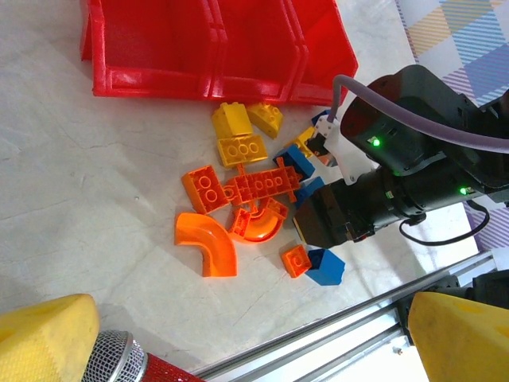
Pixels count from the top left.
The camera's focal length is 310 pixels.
Compared with the curved orange arch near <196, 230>, the blue brick near <328, 267> sits to the right in the photo.
The vertical direction in the picture that takes the blue brick near <328, 267> to the yellow brick near <231, 119> is up.
Toward the curved orange arch, the yellow brick near <231, 119> must move in the image in this vertical direction: down.
Left/right direction to push the yellow brick near <231, 119> to the blue brick near <328, 267>: right.
